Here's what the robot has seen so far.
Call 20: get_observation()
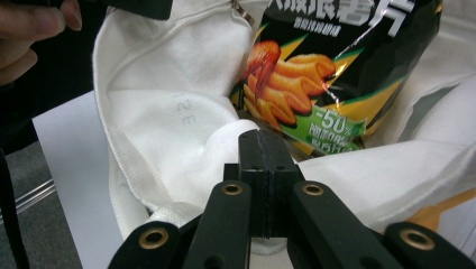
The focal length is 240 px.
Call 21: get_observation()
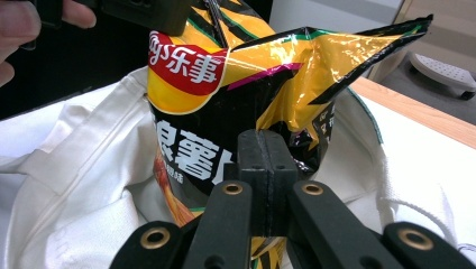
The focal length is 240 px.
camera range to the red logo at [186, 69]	10.2 cm.
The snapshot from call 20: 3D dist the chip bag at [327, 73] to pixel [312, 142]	5.0 cm.
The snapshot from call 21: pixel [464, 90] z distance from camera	149.3 cm.
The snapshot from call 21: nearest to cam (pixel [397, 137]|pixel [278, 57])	Pixel [278, 57].
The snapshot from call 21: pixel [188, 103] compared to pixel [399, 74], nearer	Pixel [188, 103].
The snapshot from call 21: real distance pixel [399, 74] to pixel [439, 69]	21.3 cm.
